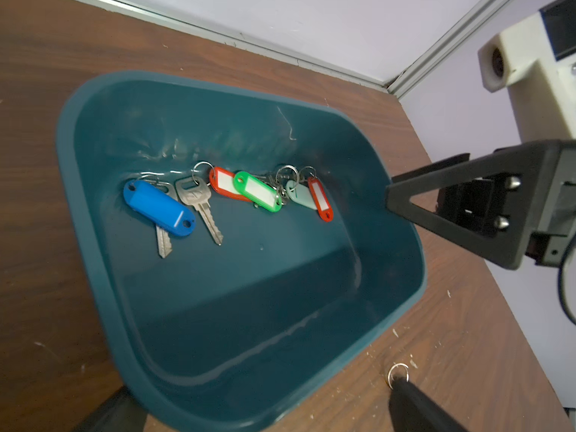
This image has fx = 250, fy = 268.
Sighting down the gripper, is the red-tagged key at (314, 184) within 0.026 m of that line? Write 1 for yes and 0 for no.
0
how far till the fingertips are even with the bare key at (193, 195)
approximately 0.13 m
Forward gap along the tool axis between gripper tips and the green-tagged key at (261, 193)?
approximately 0.15 m
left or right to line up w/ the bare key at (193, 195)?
left
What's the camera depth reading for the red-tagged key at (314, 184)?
approximately 0.28 m
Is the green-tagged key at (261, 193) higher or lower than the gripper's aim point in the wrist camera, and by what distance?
up 0.02 m
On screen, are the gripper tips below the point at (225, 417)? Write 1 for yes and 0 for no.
0
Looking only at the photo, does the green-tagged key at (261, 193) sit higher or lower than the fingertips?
higher
